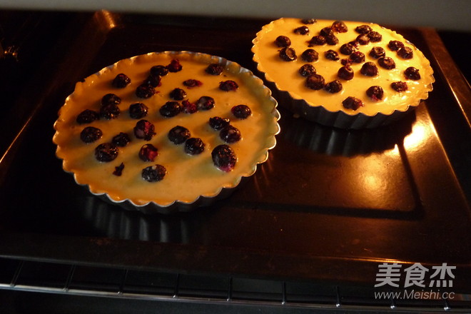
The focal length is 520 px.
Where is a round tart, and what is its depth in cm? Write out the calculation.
Location: (166, 130)
Edges: (55, 141), (277, 118)
Size in the image = sqrt((277 - 55)^2 + (141 - 118)^2) = 223 px
True size: about 16.3 cm
Distance = focal length * true size / size in the image = 520 * 16.3 / 223 = 38.0 cm
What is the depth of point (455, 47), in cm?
46.2
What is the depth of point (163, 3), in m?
0.217
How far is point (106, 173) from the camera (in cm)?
35.6
